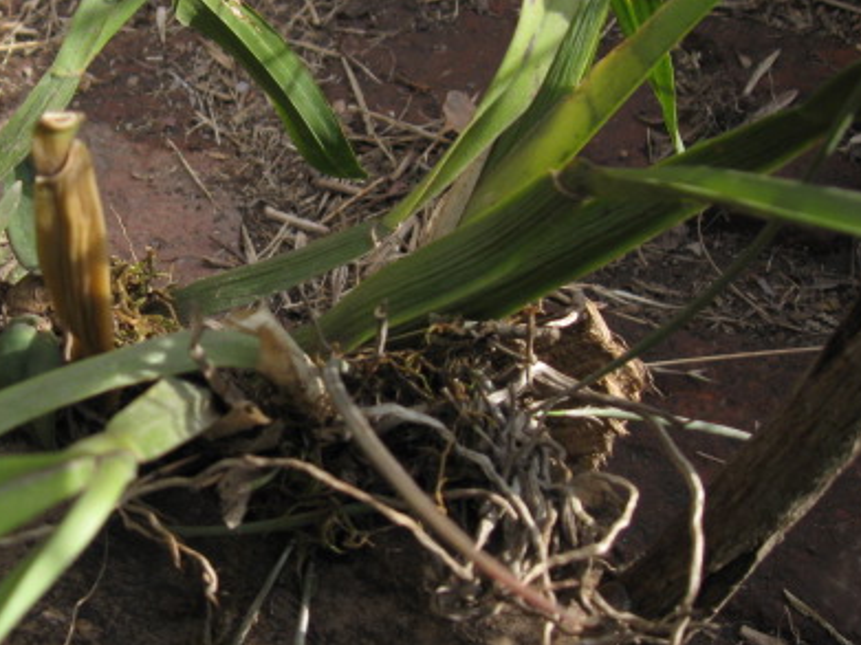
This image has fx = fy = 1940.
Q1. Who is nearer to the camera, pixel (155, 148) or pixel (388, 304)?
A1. pixel (388, 304)

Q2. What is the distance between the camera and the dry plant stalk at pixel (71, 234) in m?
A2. 0.595 m

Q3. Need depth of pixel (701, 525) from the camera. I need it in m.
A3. 0.614 m

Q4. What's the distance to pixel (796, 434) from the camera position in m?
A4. 0.605 m

